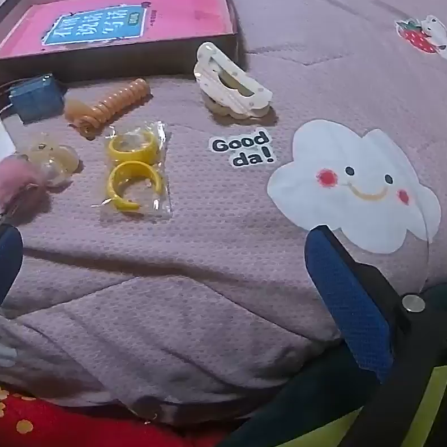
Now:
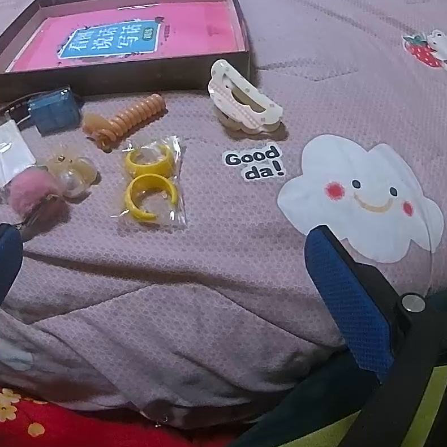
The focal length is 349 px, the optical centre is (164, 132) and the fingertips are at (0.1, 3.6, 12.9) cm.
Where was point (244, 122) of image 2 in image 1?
[232, 107]
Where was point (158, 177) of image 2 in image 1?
[142, 164]
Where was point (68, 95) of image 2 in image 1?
[50, 82]
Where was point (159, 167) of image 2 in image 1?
[143, 154]
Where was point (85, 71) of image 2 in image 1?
[69, 57]
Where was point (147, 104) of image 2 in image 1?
[131, 89]
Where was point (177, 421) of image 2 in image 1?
[168, 418]
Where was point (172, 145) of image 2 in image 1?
[157, 131]
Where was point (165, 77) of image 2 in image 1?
[150, 62]
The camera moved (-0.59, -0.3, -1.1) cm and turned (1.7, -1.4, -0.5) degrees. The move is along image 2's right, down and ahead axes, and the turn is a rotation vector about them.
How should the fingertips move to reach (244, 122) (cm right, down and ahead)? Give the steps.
Match in image 1: (232, 107)
Lens distortion: small
Without the rotation = (232, 107) rotated by (-1.7, 1.4, 0.5) degrees = (241, 118)
Parallax in y = 118 - 122 = -4 px, too small to triangulate
Depth: about 28.1 cm
Right of the camera: about 6.6 cm
Down from the camera: about -0.8 cm
From the fingertips = (right, down, depth) - fingertips = (6.6, -0.8, 28.1) - (0.1, 3.6, 12.9) = (6.5, -4.4, 15.2) cm
Would the fingertips close on that exact spot? no
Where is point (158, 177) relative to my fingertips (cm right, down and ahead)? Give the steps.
Match in image 1: (142, 164)
Lens distortion: small
Without the rotation = (142, 164) rotated by (-1.7, 1.4, 0.5) degrees = (150, 174)
Parallax in x = 150 - 158 = -8 px, too small to triangulate
Depth: about 25.3 cm
Right of the camera = (x - centre x) * depth / focal length = (158 - 164) * 25.3 / 349 = -0.4 cm
Down from the camera = (y - centre y) * depth / focal length = (177 - 132) * 25.3 / 349 = 3.3 cm
From the fingertips = (right, down, depth) - fingertips = (-0.4, 3.3, 25.3) - (0.1, 3.6, 12.9) = (-0.5, -0.3, 12.4) cm
Would the fingertips close on that exact spot? no
